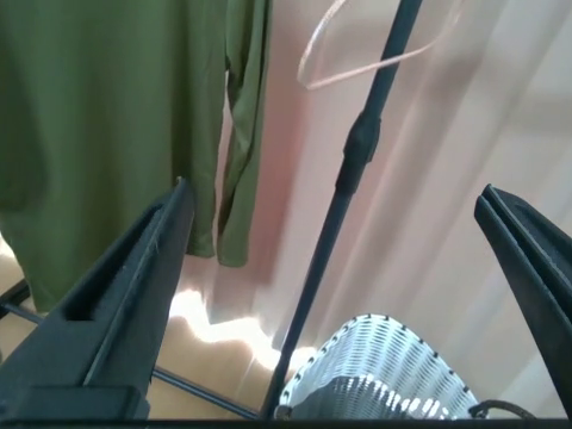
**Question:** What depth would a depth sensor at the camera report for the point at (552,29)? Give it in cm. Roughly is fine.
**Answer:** 47

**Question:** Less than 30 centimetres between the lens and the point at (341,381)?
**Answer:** nope

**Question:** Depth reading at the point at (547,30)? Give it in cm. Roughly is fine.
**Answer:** 48

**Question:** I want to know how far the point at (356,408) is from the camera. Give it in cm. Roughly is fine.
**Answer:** 62

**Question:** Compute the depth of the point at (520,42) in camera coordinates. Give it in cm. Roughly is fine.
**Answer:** 49

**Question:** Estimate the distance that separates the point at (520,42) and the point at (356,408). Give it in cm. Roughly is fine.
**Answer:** 59

